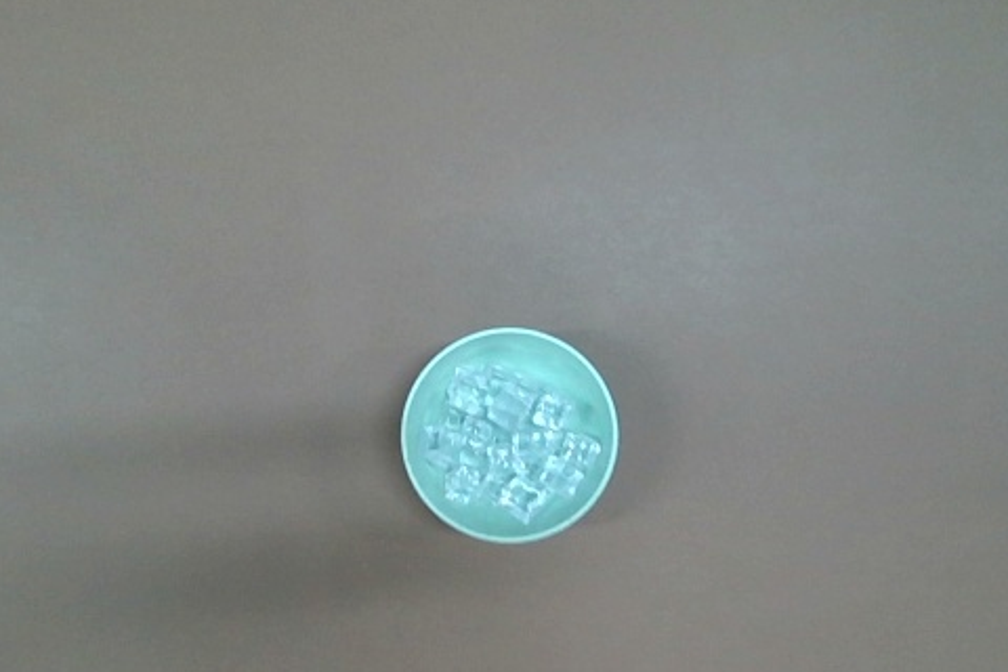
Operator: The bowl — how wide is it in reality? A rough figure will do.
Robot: Best guess: 135 millimeters.
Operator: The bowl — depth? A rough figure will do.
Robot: Maybe 511 millimeters.
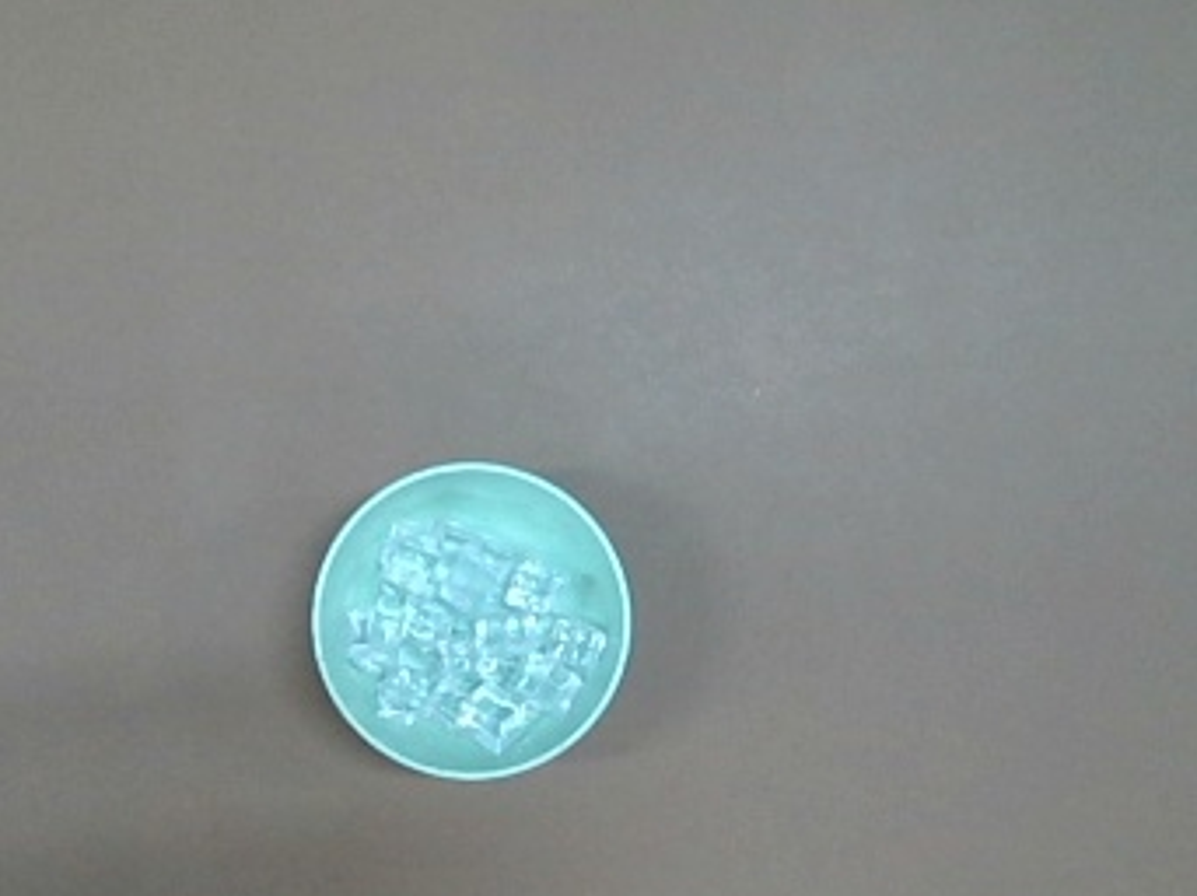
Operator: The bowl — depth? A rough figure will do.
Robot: Maybe 586 millimeters.
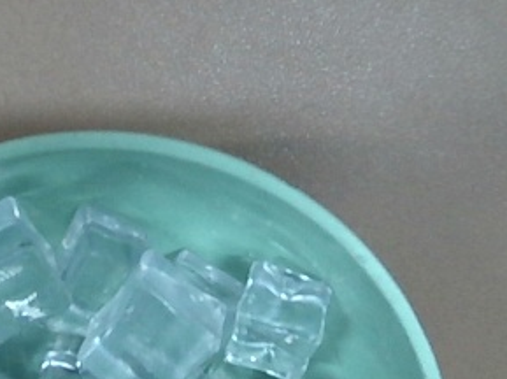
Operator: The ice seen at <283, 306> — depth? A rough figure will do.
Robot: Maybe 156 millimeters.
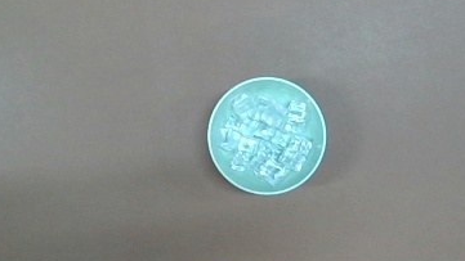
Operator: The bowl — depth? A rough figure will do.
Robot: Maybe 569 millimeters.
